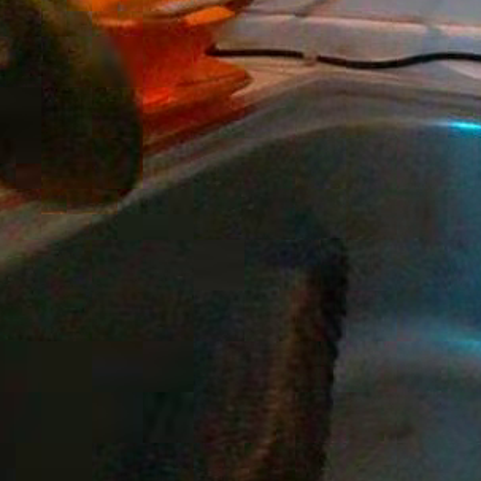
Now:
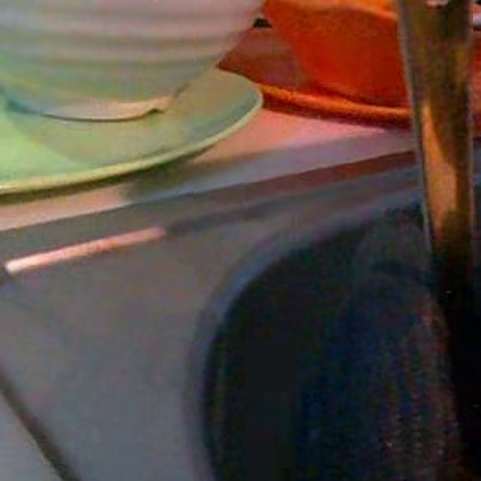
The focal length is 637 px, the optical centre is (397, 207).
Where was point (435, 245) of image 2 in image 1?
on the gripper
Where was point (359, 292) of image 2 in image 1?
on the gripper
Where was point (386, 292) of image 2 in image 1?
on the gripper
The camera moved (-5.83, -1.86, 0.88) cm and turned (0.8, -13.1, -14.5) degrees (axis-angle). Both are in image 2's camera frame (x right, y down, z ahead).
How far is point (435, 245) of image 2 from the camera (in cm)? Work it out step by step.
Match in image 1: it moves with the camera, so can't triangulate
Depth ≈ 7.6 cm
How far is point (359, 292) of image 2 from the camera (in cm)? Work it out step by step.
Match in image 1: it moves with the camera, so can't triangulate
Depth ≈ 7.3 cm
